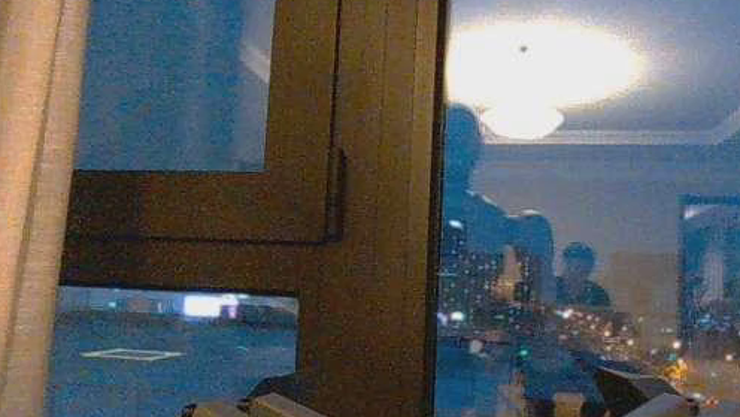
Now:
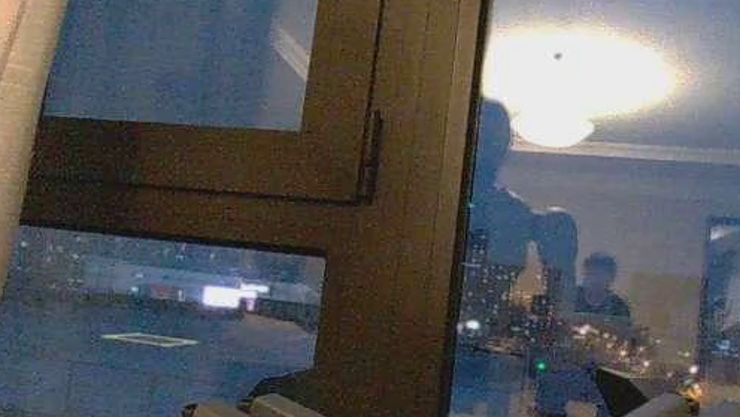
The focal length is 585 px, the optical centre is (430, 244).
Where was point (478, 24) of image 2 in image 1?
[441, 26]
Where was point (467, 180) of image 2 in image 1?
[444, 182]
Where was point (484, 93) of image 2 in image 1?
[453, 94]
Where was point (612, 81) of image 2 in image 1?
[578, 71]
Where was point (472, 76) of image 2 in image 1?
[439, 79]
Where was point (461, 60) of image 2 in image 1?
[428, 64]
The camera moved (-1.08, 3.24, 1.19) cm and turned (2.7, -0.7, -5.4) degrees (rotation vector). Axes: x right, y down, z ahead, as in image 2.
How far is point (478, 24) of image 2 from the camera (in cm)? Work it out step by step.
Same point in image 1: (441, 26)
Lens distortion: small
Corrected for the turn = (441, 26) rotated by (-2.7, 0.7, 5.4) degrees = (467, 59)
Parallax in y = 59 - 24 = 35 px
Pixels from centre = 59 - 244 = -185 px
Depth = (focal length * move down - pixels from centre * move ahead) / parallax = (585 * 3.24 - (-185) * 1.19) / 35 = (1895.4 - (-220.15)) / 35 = 2115.55 / 35 = 60.4 cm
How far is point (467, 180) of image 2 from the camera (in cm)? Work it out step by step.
Same point in image 1: (444, 182)
Lens distortion: small
Corrected for the turn = (444, 182) rotated by (-2.7, 0.7, 5.4) degrees = (456, 212)
Parallax in y = 212 - 180 = 32 px
Pixels from centre = 212 - 244 = -32 px
Depth = (focal length * move down - pixels from centre * move ahead) / parallax = (585 * 3.24 - (-32) * 1.19) / 32 = (1895.4 - (-38.08)) / 32 = 1933.48 / 32 = 60.4 cm
